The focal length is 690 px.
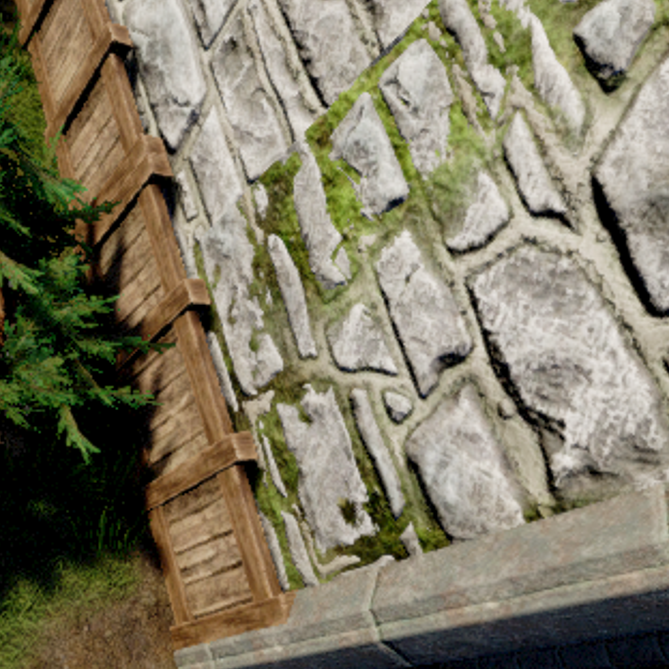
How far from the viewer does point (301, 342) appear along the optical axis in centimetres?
378

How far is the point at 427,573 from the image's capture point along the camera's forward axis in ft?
9.85

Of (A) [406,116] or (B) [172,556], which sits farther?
(B) [172,556]

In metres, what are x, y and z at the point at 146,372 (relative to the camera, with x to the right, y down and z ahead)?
(-1.29, 0.26, 4.53)

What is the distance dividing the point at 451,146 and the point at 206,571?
274cm

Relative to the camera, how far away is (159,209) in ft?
14.6

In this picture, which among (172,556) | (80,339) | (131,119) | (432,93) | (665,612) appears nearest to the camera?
(665,612)

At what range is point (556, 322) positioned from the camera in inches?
113

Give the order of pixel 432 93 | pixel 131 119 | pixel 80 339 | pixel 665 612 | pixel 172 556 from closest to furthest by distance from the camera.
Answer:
pixel 665 612 < pixel 432 93 < pixel 80 339 < pixel 172 556 < pixel 131 119

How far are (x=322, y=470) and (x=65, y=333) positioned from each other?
168cm

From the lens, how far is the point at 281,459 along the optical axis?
3851 millimetres

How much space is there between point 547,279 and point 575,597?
1212 mm

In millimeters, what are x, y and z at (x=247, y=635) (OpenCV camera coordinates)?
(-494, 1705, 3670)

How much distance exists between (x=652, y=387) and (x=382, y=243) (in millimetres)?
1371

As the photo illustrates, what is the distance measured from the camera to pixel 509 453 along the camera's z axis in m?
2.96

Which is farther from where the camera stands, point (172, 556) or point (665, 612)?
point (172, 556)

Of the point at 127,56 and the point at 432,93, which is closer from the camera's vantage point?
the point at 432,93

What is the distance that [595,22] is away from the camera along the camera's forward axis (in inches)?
111

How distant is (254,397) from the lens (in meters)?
4.02

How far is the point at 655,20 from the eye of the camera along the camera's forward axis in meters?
2.69

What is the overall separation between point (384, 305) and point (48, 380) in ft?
5.98

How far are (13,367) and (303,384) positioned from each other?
61.8 inches

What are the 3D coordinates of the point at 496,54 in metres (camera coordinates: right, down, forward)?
(0.63, -1.12, 3.09)
